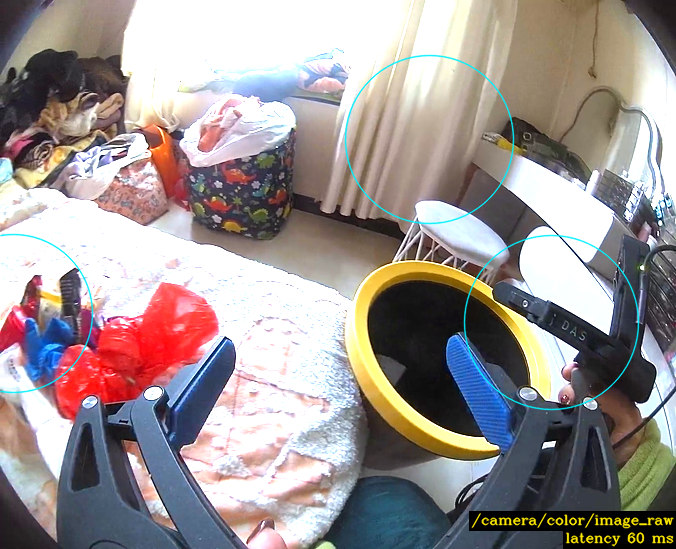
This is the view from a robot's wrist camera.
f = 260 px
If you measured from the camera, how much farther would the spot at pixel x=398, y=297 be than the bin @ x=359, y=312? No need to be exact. Approximately 9 centimetres
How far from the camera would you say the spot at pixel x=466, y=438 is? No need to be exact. Approximately 16 centimetres
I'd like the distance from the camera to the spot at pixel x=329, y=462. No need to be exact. Approximately 17 centimetres
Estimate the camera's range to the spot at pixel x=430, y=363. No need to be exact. Approximately 42 centimetres
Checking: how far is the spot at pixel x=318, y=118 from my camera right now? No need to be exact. Approximately 116 centimetres
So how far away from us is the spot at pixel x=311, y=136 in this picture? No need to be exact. Approximately 121 centimetres
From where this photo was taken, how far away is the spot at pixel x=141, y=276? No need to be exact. Approximately 23 centimetres
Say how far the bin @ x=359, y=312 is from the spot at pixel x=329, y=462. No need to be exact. Approximately 15 centimetres
